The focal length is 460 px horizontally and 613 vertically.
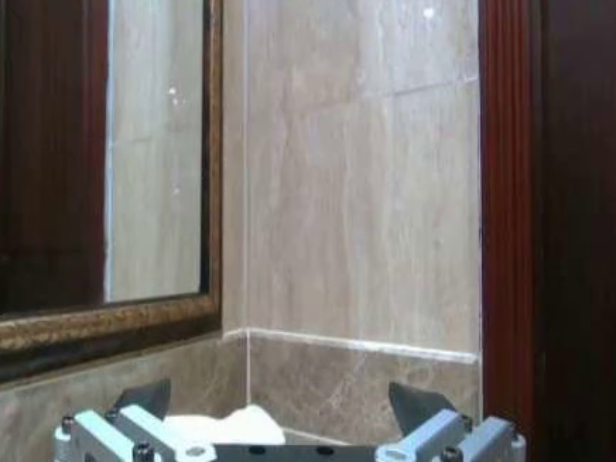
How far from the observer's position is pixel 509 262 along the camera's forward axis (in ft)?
2.051

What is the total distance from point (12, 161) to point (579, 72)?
1.380m

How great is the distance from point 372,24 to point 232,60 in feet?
0.838

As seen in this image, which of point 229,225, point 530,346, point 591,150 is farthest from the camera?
point 229,225

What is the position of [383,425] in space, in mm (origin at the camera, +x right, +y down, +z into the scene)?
(109, 215, 689)

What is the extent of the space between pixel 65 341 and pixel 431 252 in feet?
1.619

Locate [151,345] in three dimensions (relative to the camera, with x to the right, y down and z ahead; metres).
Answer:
(-0.208, 0.114, 0.591)

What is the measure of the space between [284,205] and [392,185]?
18.4 centimetres

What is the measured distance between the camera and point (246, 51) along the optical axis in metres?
0.851

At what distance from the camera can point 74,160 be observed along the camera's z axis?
1.148 metres

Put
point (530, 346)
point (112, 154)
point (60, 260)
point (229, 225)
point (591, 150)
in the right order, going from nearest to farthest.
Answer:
point (530, 346) < point (591, 150) < point (229, 225) < point (112, 154) < point (60, 260)

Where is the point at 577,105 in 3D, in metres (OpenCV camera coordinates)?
(0.379, -0.134, 0.701)

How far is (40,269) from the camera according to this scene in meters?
1.192

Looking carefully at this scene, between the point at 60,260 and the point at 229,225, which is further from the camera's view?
the point at 60,260

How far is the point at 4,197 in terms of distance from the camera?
4.204 ft

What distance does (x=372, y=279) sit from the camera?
723 millimetres

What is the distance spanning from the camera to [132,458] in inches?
4.74

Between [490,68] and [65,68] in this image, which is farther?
[65,68]

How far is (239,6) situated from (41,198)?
74.1 centimetres

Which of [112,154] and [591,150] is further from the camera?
[112,154]

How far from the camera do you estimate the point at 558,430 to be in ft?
2.266

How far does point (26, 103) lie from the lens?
1.254m

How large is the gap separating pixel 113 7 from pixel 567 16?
0.878m
